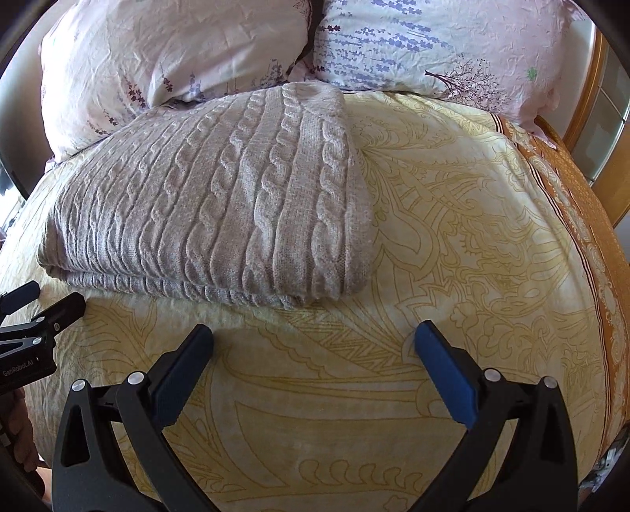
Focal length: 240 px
**Question:** Could you estimate how far the spot at (150, 321) is from the camera?
[A] 11.3 cm [B] 7.2 cm
**Answer:** A

**Question:** Could you estimate how far the sweater @ (221, 197) is from the camera?
[A] 20.0 cm [B] 10.8 cm [C] 68.8 cm [D] 37.1 cm
**Answer:** B

**Question:** Could you estimate how far the spot at (349, 255) is from the camera?
[A] 17.8 cm [B] 9.3 cm
**Answer:** B

